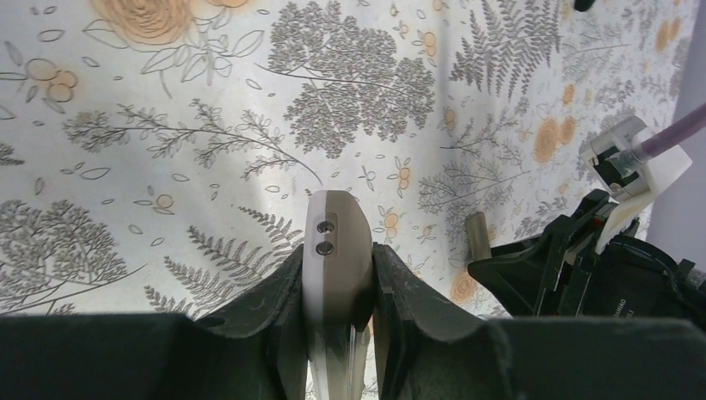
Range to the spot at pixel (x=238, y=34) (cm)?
18.9 cm
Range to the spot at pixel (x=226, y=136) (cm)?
19.7 cm
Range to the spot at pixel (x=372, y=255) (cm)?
12.8 cm
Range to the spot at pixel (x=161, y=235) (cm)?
18.9 cm
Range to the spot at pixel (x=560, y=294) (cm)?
25.8 cm
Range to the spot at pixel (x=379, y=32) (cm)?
23.7 cm
